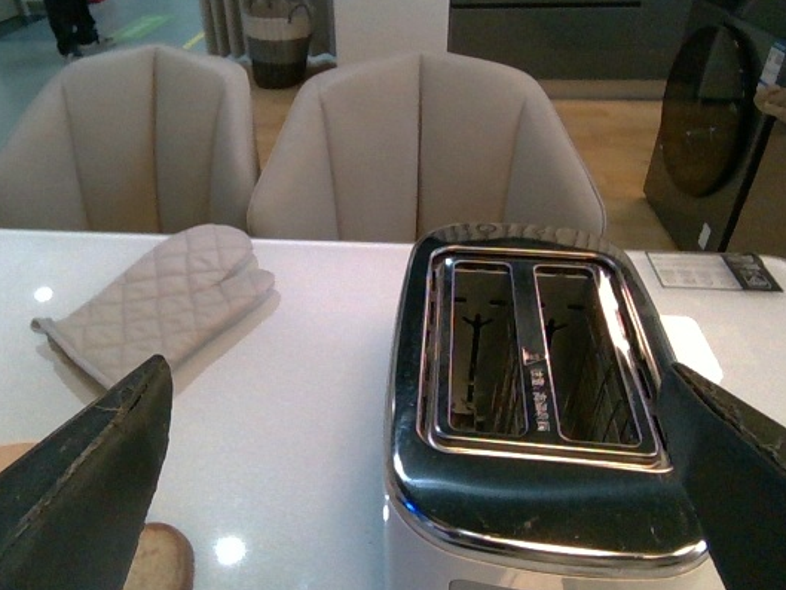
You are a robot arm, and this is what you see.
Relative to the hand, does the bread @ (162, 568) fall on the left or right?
Left, I think.

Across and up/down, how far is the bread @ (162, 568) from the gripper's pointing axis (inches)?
It's 5.3 in to the left and 11.4 in down.

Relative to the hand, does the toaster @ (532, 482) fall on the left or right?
Right, I think.

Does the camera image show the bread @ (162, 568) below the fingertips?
Yes.

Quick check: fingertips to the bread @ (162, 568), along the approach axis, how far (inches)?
That'd be 5.6 in.

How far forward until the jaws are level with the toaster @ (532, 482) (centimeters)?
Roughly 9.5 cm ahead of the tips.

